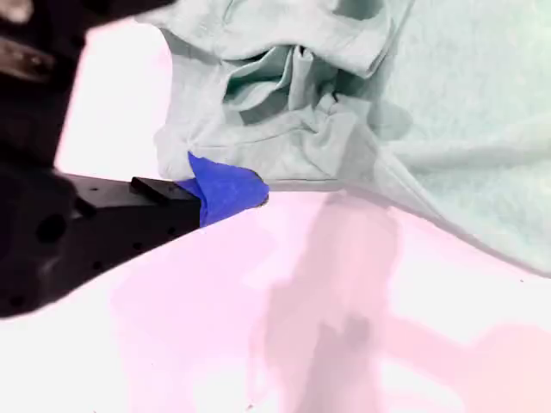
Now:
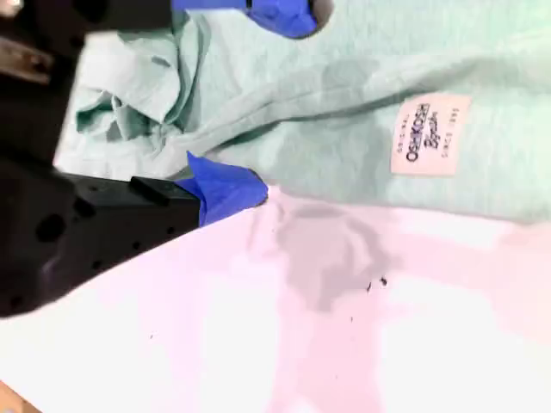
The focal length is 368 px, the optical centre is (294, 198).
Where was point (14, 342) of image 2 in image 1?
[35, 401]
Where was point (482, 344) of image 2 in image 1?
out of view
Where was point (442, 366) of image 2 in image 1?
out of view
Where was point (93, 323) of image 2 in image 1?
[181, 391]
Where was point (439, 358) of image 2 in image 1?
out of view
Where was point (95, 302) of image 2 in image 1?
[193, 360]
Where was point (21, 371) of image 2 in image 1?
out of view
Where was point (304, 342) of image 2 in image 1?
out of view
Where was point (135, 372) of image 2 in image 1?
out of view
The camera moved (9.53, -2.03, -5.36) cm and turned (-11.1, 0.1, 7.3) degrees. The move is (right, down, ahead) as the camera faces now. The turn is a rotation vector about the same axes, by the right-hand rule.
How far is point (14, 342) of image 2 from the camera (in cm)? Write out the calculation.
Match in image 1: (35, 401)
Lens distortion: too large to triangulate
Estimated depth ≈ 36.8 cm
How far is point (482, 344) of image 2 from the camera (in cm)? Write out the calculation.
Match in image 1: out of view, so can't triangulate
Estimated depth ≈ 11.3 cm
